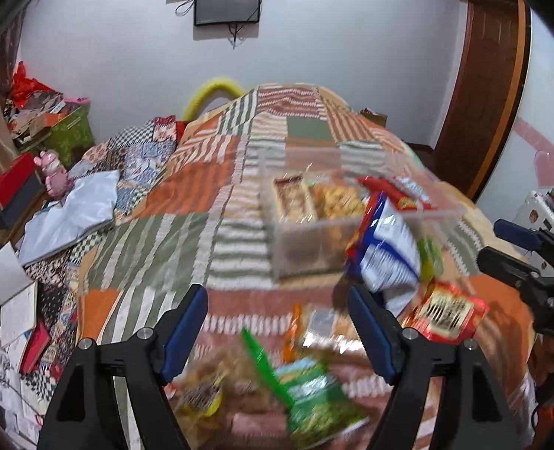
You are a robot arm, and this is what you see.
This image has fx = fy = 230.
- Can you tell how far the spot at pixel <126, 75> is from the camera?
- It's 1.036 meters away.
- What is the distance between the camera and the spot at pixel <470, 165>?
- Estimated at 1.477 meters.
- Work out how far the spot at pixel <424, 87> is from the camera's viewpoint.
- Looks like 1.506 meters.
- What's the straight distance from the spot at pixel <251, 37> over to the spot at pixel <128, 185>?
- 1.226 meters
